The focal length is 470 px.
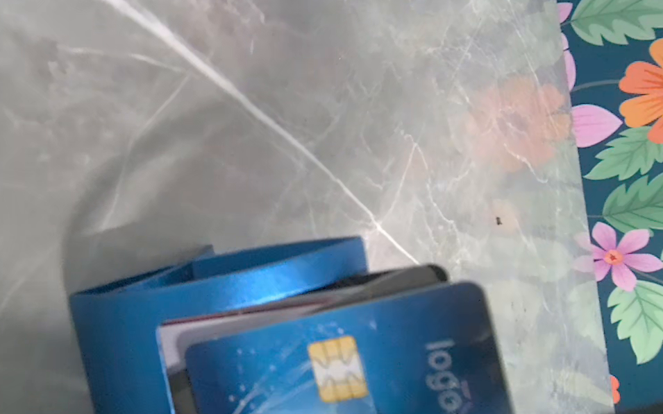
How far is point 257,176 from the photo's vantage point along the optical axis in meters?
0.14

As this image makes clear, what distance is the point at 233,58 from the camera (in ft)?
0.44

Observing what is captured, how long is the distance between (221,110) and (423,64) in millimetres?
130

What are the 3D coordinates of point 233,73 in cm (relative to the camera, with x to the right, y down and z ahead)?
(-2.8, -3.6, 13.3)

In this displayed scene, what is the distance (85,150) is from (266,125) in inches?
2.43

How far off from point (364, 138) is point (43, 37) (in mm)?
123

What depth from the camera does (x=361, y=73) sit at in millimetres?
190

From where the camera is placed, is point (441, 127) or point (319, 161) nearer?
point (319, 161)

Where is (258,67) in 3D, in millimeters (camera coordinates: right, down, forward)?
(-22, -39, 143)

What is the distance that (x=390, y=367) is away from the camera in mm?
81

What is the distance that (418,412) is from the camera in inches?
3.23

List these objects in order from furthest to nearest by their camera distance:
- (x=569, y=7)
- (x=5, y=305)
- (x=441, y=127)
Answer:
(x=569, y=7), (x=441, y=127), (x=5, y=305)

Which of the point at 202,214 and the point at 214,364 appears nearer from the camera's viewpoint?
the point at 214,364

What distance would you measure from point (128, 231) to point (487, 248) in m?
0.21

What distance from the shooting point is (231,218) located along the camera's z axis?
0.416 ft

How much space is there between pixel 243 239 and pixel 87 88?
57 mm

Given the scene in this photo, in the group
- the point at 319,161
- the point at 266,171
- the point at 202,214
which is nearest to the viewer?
the point at 202,214

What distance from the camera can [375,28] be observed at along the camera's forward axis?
0.20 meters

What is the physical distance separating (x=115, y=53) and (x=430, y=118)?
160 millimetres

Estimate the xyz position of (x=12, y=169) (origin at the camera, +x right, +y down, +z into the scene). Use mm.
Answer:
(-62, -7, 79)

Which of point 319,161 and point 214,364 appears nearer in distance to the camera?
point 214,364

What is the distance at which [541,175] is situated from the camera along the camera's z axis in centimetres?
35.6

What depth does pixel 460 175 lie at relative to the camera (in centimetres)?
25.4
